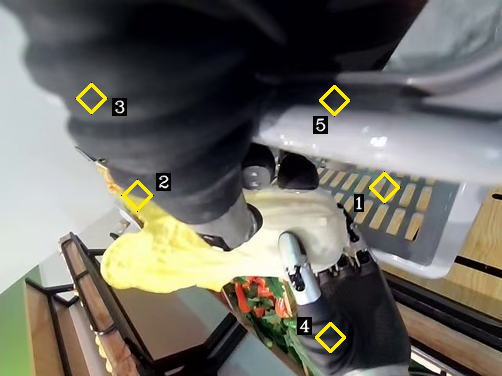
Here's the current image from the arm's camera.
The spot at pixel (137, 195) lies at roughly 72 mm from the camera.
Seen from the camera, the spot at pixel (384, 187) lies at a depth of 302 mm.
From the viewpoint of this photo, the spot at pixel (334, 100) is 62 mm away.
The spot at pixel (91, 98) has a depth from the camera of 48 mm.
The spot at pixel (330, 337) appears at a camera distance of 163 mm.
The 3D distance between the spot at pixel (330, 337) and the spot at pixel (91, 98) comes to 187 mm.
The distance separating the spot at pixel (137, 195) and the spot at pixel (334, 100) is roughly 62 mm.
